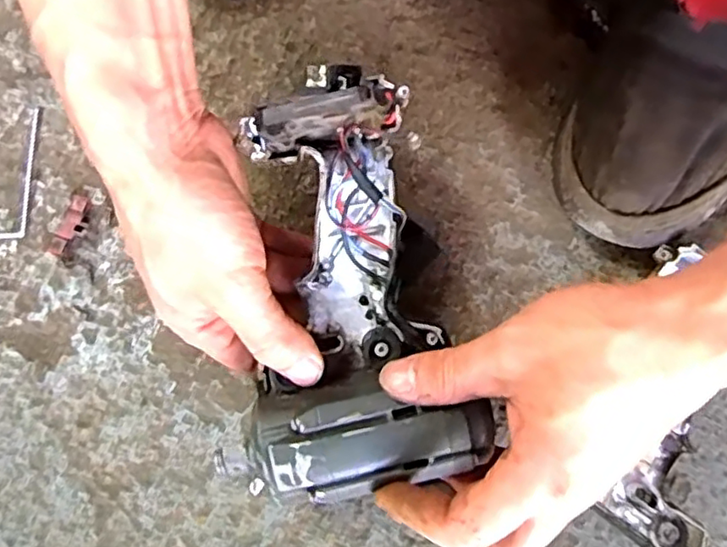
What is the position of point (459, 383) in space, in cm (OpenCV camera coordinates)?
(4.1, 4.7, 27.9)

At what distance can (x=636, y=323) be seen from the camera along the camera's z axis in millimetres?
240

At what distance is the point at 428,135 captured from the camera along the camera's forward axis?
0.411m

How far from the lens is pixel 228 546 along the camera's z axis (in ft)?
1.159

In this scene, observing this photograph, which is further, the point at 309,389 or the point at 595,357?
the point at 309,389

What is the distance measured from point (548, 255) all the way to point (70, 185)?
11.80 inches

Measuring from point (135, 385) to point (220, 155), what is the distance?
0.156 meters

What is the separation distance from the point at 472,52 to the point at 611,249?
0.156 metres

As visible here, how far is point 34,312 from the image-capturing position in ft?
1.258

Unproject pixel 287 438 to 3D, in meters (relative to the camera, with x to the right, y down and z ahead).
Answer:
(-0.036, 0.077, 0.300)

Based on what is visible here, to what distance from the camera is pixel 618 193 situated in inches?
13.90

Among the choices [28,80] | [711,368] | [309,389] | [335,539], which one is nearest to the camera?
[711,368]

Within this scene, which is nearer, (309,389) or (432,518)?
(432,518)

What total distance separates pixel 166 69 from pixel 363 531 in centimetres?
25.7

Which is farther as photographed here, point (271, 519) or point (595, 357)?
point (271, 519)

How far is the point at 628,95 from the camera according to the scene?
358 millimetres

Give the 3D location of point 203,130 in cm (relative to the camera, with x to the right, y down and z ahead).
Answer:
(-7.3, -6.5, 29.2)

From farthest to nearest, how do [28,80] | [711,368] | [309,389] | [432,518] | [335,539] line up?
[28,80], [335,539], [309,389], [432,518], [711,368]

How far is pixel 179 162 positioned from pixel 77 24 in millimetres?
64

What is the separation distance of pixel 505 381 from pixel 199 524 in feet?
0.653

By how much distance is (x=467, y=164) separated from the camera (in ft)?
1.334

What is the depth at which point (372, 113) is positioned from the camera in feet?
1.016

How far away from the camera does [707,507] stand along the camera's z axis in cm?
36.1
